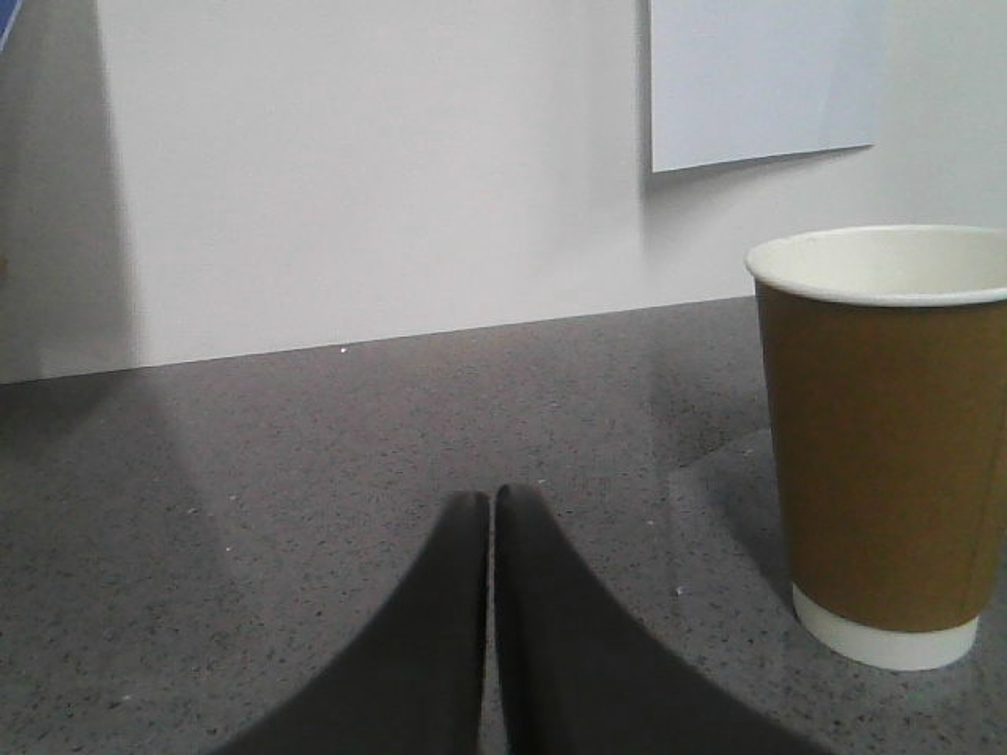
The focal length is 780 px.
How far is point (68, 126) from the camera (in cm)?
60.5
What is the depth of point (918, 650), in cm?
24.6
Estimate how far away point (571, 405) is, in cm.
47.9
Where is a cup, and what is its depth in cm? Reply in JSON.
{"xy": [883, 439], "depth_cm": 22.2}
